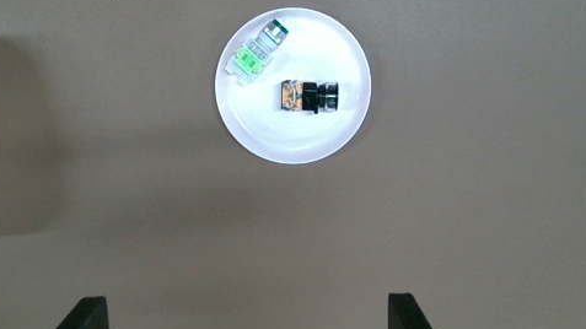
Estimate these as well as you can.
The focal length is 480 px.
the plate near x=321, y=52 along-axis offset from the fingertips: 0.42 m.
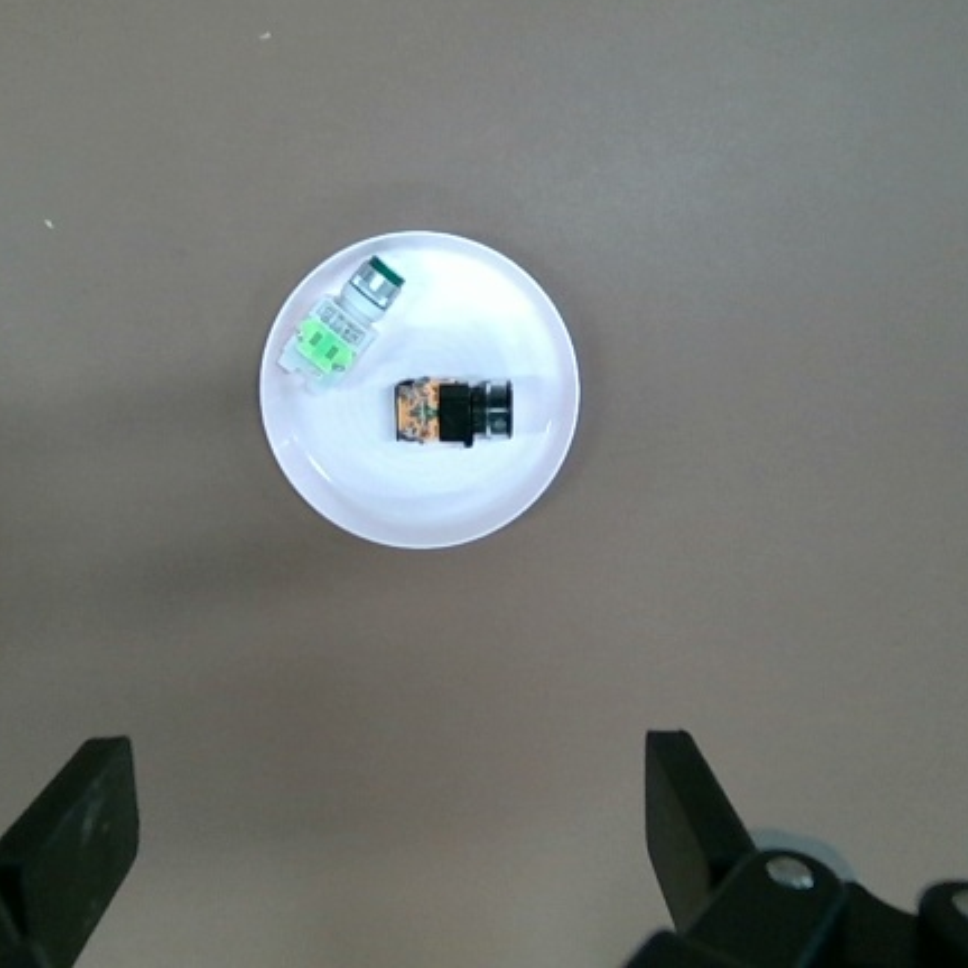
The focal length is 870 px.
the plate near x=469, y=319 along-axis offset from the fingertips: 0.36 m.
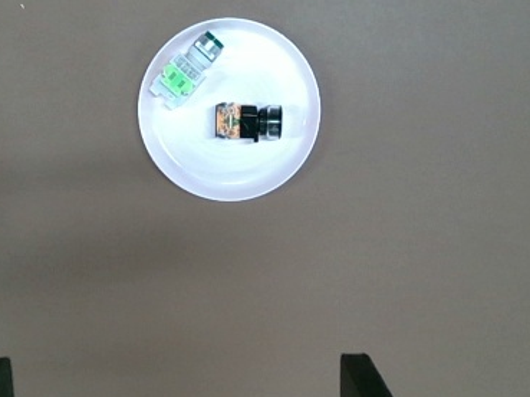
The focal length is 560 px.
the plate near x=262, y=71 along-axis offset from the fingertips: 0.42 m.
